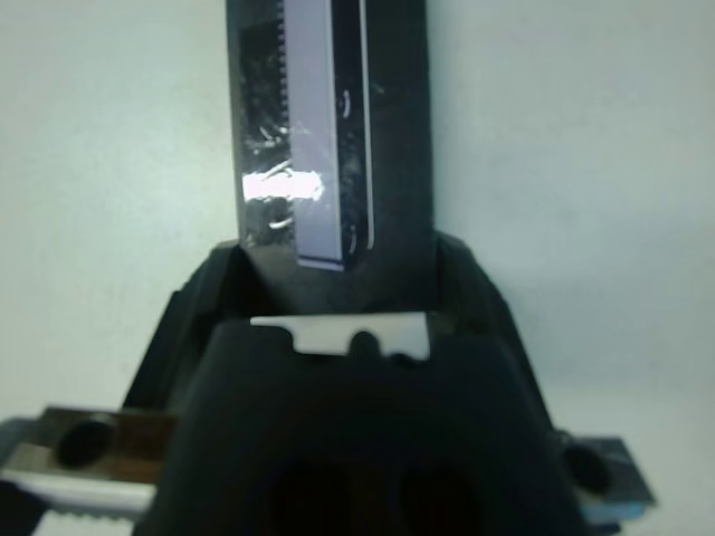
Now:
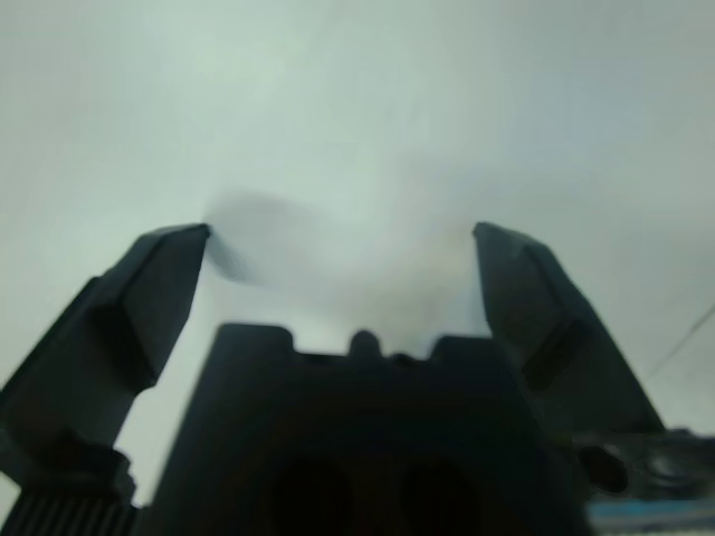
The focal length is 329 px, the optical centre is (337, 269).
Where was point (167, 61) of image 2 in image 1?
out of view
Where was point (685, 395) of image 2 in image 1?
out of view
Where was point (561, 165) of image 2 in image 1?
out of view
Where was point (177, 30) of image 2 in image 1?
out of view
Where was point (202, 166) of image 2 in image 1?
out of view
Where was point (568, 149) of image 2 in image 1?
out of view
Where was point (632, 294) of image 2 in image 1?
out of view
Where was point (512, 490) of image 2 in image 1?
on the gripper
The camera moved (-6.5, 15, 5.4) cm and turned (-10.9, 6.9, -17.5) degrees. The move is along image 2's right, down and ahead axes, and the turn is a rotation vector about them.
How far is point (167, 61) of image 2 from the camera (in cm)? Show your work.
Match in image 1: out of view, so can't triangulate
Estimated depth ≈ 10.3 cm
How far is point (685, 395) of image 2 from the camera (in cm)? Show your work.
Match in image 1: out of view, so can't triangulate
Estimated depth ≈ 14.8 cm
